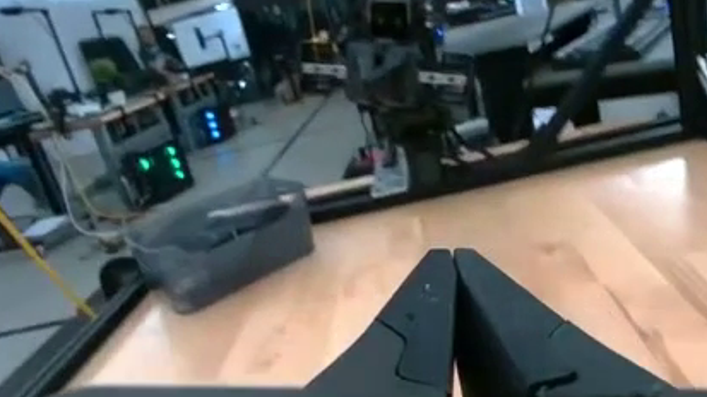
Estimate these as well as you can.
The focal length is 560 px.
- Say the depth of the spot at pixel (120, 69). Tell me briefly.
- I'd estimate 524.8 cm.
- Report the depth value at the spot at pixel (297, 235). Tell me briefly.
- Its depth is about 67.3 cm.
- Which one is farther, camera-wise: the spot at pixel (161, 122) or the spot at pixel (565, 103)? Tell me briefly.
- The farther one is the spot at pixel (161, 122).
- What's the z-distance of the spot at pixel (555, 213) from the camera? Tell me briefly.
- I'd estimate 60.2 cm.
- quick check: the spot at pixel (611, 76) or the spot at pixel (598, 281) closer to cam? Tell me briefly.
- The spot at pixel (598, 281) is in front.
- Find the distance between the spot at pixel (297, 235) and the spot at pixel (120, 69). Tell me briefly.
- 517.2 cm
